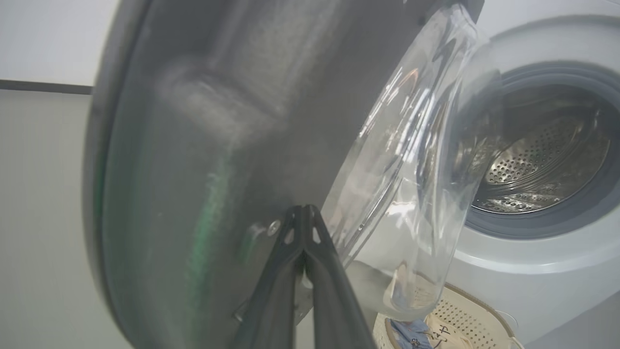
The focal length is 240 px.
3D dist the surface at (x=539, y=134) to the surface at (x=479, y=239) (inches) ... 15.3
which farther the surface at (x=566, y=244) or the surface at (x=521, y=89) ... surface at (x=566, y=244)
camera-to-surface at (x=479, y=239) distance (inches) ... 20.5
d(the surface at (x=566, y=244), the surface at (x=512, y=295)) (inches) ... 6.3
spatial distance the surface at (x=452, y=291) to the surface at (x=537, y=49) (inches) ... 20.5
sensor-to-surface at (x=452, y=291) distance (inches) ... 22.7
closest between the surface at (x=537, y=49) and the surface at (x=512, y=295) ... surface at (x=537, y=49)
